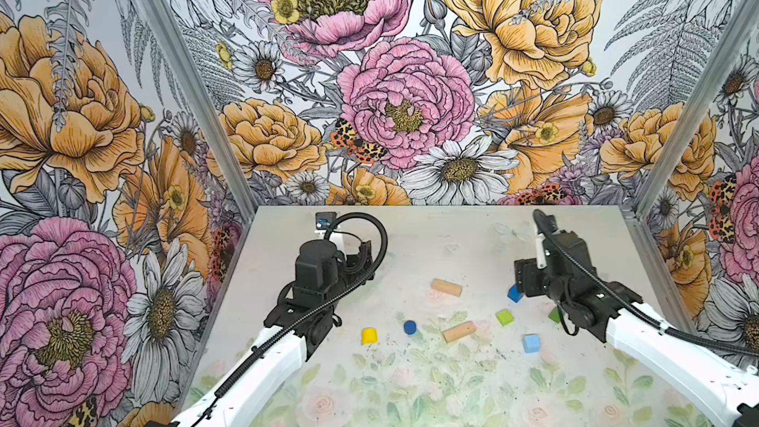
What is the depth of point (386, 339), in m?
0.966
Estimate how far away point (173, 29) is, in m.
0.844
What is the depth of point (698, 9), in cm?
86.1
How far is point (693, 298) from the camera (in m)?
1.052
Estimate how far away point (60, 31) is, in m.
0.616
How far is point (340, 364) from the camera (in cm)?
91.8
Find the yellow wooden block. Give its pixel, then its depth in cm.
(369, 335), 96.0 cm
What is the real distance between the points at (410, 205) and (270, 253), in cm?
42.2
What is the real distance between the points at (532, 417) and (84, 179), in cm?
91.8
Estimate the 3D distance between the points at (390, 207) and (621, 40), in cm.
71.9
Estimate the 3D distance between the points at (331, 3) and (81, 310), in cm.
72.0
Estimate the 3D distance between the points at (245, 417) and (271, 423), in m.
0.424
